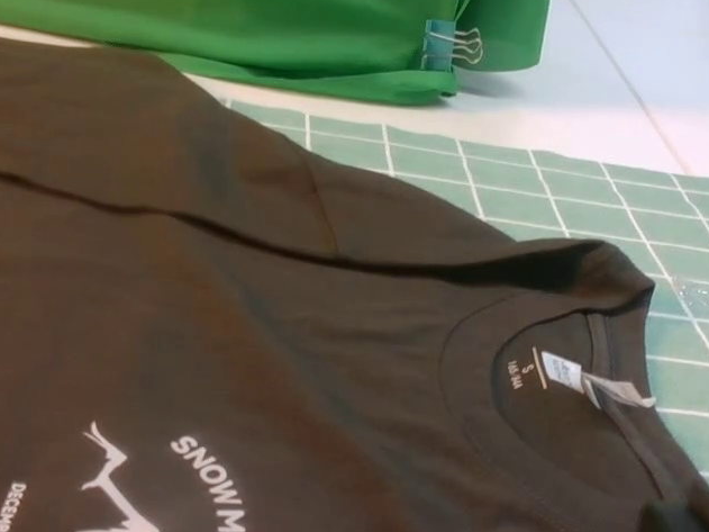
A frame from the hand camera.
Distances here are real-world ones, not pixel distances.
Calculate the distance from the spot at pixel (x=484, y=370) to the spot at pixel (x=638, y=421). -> The distance separating the spot at pixel (x=484, y=370) and the spot at pixel (x=638, y=421) is roughly 3 inches.
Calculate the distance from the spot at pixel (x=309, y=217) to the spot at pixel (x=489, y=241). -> The distance separating the spot at pixel (x=309, y=217) and the spot at pixel (x=489, y=241) is roughly 4 inches.
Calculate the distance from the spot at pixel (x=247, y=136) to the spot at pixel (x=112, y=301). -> The distance separating the spot at pixel (x=247, y=136) and the spot at pixel (x=112, y=301) is roughly 7 inches.
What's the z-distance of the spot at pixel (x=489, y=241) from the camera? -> The spot at pixel (x=489, y=241) is at a depth of 20 inches.
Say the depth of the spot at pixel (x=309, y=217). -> From the lens, the spot at pixel (x=309, y=217) is about 20 inches away.
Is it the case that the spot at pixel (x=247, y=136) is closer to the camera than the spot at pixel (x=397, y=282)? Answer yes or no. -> no
